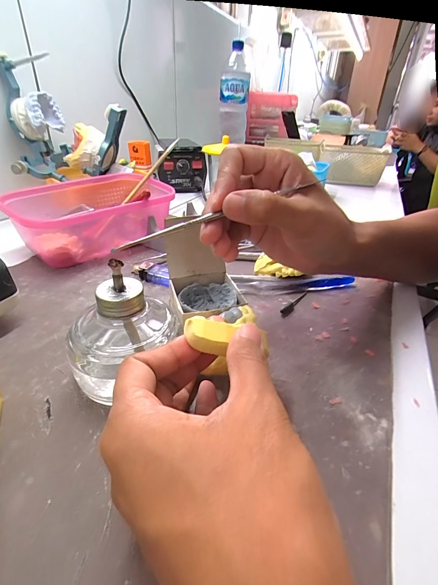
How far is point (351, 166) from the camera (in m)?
0.751
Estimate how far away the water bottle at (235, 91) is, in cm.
86.4
